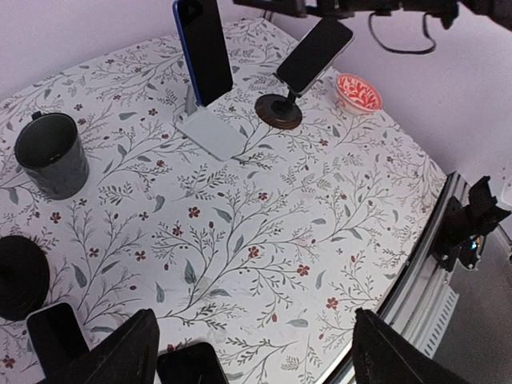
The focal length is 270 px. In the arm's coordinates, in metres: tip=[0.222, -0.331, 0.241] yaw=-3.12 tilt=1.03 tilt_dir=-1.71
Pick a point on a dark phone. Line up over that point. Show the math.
Dark phone: at (194, 364)
Spot straight below the gripper: (201, 336)
Offset right in the image ≈ -0.007 m
Offset up in the image ≈ -0.035 m
Image right, in the arm's axes = (cos(yaw), sin(yaw)) = (cos(-3.12), sin(-3.12)) = (-1.000, -0.022)
Image up, in the arm's axes = (-sin(yaw), cos(yaw)) = (0.022, -1.000)
Move = offset right × image right + offset up × image up = -0.007 × (-1.000, -0.022) + (-0.035) × (0.022, -1.000) = (0.006, 0.035) m
Goal = tip + move = (0.222, -0.331) + (0.006, 0.035) = (0.228, -0.296) m
Length of the move = √(0.006² + 0.035²) = 0.036 m
Lined up already (within 0.02 m)? 0.036 ≥ 0.02, so no
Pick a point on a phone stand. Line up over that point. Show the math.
Phone stand: at (222, 142)
Spot straight below the gripper: (201, 336)
Offset right in the image ≈ 0.008 m
Offset up in the image ≈ 0.287 m
Image right, in the arm's axes = (cos(yaw), sin(yaw)) = (cos(-3.12), sin(-3.12)) = (-1.000, -0.022)
Image up, in the arm's axes = (-sin(yaw), cos(yaw)) = (0.022, -1.000)
Move = offset right × image right + offset up × image up = 0.008 × (-1.000, -0.022) + 0.287 × (0.022, -1.000) = (-0.002, -0.287) m
Goal = tip + move = (0.222, -0.331) + (-0.002, -0.287) = (0.220, -0.618) m
Length of the move = √((-0.002)² + (-0.287)²) = 0.287 m
Lined up already (within 0.02 m)? 0.287 ≥ 0.02, so no
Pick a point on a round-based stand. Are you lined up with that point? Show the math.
Round-based stand: at (276, 110)
Spot straight below the gripper: (201, 336)
Offset right in the image ≈ 0.100 m
Offset up in the image ≈ 0.381 m
Image right, in the arm's axes = (cos(yaw), sin(yaw)) = (cos(-3.12), sin(-3.12)) = (-1.000, -0.022)
Image up, in the arm's axes = (-sin(yaw), cos(yaw)) = (0.022, -1.000)
Move = offset right × image right + offset up × image up = 0.100 × (-1.000, -0.022) + 0.381 × (0.022, -1.000) = (-0.092, -0.383) m
Goal = tip + move = (0.222, -0.331) + (-0.092, -0.383) = (0.130, -0.714) m
Length of the move = √((-0.092)² + (-0.383)²) = 0.394 m
Lined up (within 0.02 m)? 0.394 ≥ 0.02, so no
